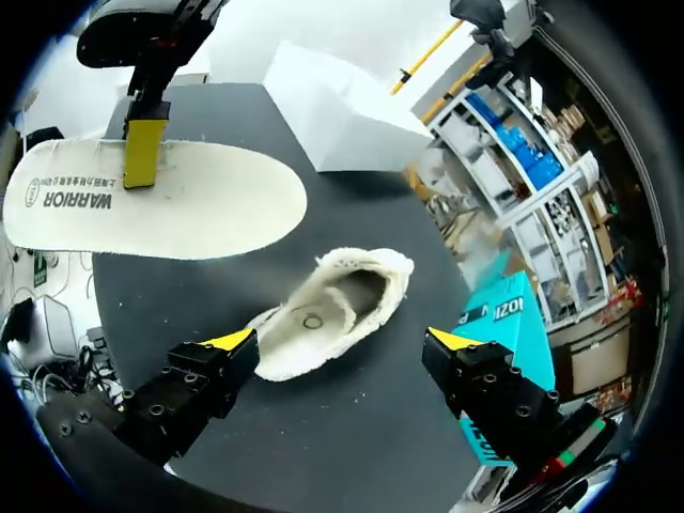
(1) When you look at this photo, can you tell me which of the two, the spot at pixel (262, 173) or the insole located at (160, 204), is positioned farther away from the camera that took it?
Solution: spot at pixel (262, 173)
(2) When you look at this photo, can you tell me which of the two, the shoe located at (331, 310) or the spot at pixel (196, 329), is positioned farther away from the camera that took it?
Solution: shoe located at (331, 310)
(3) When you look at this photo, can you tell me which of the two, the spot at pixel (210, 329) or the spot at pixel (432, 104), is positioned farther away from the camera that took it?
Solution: spot at pixel (432, 104)
